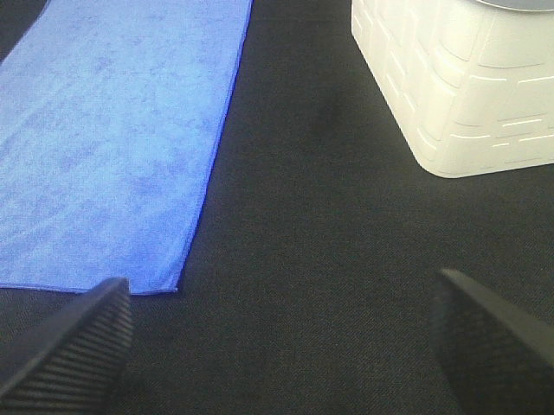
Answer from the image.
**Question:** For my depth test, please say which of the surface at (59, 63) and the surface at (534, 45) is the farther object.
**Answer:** the surface at (59, 63)

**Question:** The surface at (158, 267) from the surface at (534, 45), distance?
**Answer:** 0.340 metres

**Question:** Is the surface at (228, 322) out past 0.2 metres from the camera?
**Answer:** yes

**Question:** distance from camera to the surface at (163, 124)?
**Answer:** 0.508 metres

